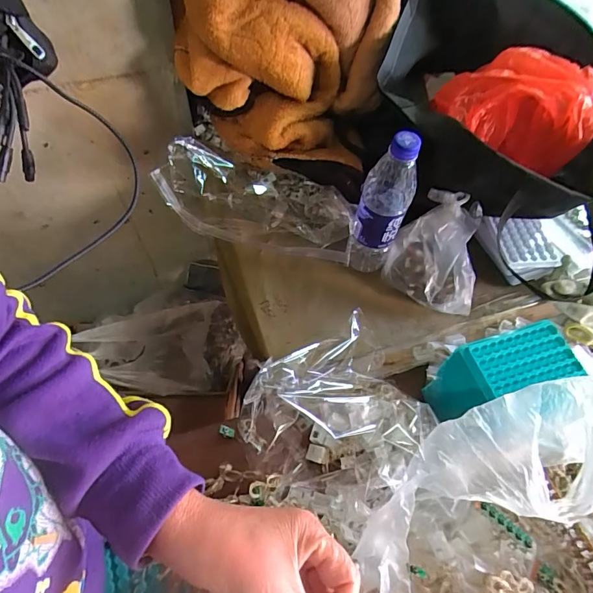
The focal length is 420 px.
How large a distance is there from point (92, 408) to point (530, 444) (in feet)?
1.17

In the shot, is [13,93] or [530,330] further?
[530,330]

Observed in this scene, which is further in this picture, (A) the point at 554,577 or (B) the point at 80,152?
(B) the point at 80,152

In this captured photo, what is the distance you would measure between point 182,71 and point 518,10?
1.940 feet

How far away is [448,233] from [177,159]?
1.301 ft

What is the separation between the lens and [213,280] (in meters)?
1.05

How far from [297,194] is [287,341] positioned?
0.844 feet

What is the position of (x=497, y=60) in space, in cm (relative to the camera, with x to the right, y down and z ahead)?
(29.4, -34.6, 60.8)

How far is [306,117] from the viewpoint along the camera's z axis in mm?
638

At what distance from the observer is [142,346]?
735 mm

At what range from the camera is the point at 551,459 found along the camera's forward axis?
1.459 feet

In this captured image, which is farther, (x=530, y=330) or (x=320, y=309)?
(x=320, y=309)

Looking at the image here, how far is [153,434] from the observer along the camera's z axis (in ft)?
0.93

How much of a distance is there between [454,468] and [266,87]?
1.830 feet

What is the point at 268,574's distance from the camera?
0.783ft

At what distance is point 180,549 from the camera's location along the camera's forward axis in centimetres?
24.2

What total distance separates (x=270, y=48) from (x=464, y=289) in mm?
432

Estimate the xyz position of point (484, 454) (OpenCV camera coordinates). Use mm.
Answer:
(166, 140, 367)

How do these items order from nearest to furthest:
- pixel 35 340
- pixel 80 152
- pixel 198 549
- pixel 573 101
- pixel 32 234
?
1. pixel 198 549
2. pixel 35 340
3. pixel 573 101
4. pixel 80 152
5. pixel 32 234

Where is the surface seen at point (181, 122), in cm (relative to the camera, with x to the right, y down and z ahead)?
(-19.5, -29.5, 70.2)

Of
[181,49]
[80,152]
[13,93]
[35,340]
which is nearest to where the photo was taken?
[35,340]

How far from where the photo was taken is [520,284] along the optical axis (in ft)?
2.17

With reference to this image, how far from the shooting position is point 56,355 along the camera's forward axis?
28.5 cm
